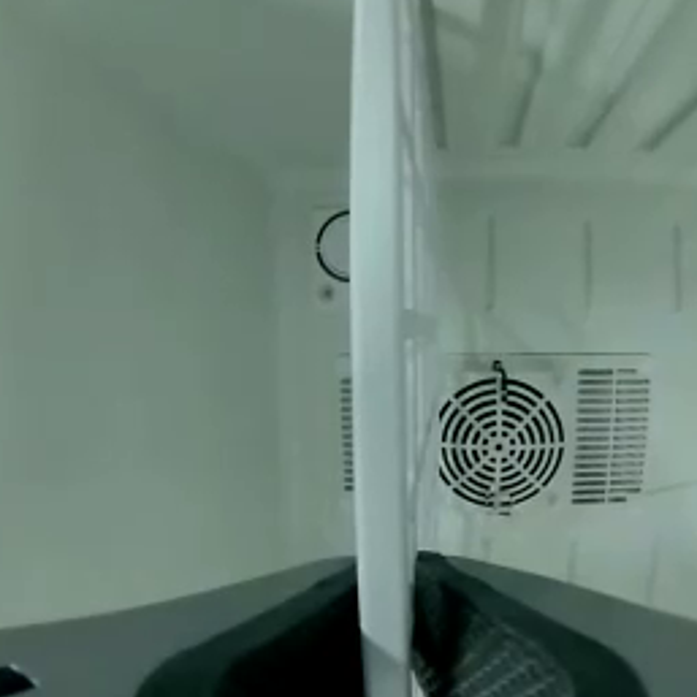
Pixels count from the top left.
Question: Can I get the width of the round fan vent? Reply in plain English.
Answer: Best guess: 8.1 centimetres.

